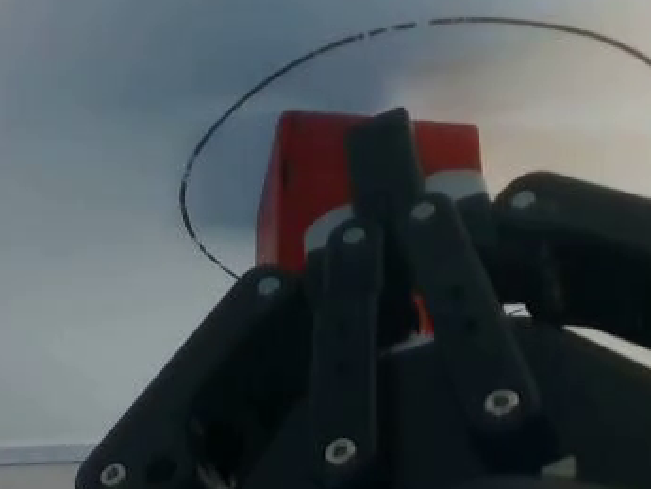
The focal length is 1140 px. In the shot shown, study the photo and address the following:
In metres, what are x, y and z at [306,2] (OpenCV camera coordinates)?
(-0.004, -0.051, 0.247)

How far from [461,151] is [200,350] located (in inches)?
4.77

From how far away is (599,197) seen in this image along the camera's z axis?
183mm

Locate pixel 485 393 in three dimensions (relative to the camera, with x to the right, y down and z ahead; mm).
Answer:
(19, 18, 135)

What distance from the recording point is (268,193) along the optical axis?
294 millimetres

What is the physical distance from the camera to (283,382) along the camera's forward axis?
0.184 m

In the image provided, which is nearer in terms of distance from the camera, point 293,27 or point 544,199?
point 544,199

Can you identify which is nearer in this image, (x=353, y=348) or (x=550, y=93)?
(x=353, y=348)

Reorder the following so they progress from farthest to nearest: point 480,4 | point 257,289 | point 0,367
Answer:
point 0,367, point 480,4, point 257,289

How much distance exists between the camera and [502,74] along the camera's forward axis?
27.0 cm

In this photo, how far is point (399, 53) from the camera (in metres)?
0.262

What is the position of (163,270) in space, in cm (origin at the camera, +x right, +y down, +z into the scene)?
(-5.0, 0.8, 35.2)

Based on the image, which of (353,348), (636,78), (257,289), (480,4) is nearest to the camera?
(353,348)

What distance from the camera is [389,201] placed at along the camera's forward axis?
19.2 cm

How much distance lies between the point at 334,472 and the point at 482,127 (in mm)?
170

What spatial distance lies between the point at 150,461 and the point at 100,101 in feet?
0.447

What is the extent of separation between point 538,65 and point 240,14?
0.227ft

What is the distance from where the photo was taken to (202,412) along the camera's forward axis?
170 mm

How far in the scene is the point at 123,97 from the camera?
27.5 cm

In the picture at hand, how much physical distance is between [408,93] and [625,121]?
5.4cm

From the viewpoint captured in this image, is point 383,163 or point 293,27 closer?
point 383,163

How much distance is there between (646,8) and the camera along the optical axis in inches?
9.90

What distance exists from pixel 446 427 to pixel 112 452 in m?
0.052
